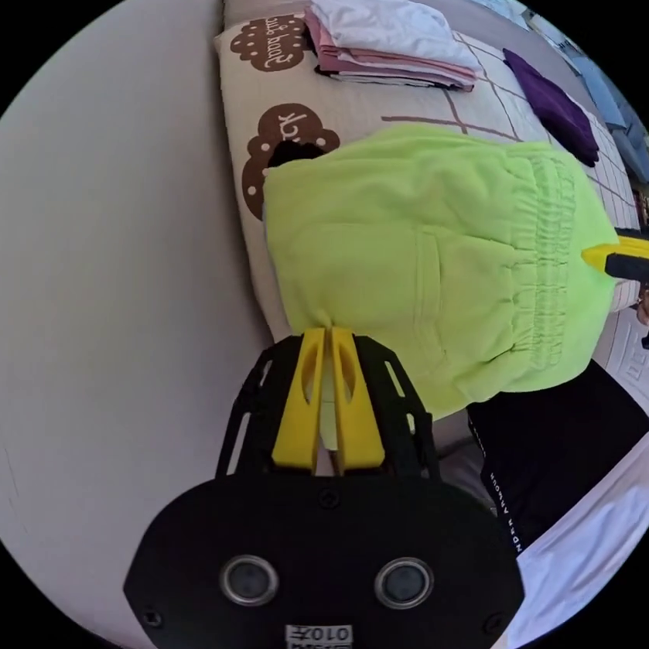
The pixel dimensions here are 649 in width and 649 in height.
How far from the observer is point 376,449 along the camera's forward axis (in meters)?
0.06

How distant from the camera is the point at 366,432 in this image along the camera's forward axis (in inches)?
2.72

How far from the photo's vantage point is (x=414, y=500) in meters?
0.04

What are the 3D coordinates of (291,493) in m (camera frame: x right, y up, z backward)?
(-0.009, -0.044, -0.046)

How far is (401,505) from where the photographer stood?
0.139 ft

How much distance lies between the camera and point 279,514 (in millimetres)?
41

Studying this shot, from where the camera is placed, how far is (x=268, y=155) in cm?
34.9

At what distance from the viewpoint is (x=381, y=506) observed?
43 millimetres

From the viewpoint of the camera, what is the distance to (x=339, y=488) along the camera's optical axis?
47mm

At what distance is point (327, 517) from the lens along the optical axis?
0.04 m

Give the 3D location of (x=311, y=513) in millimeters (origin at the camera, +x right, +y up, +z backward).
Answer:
(-3, -47, -42)
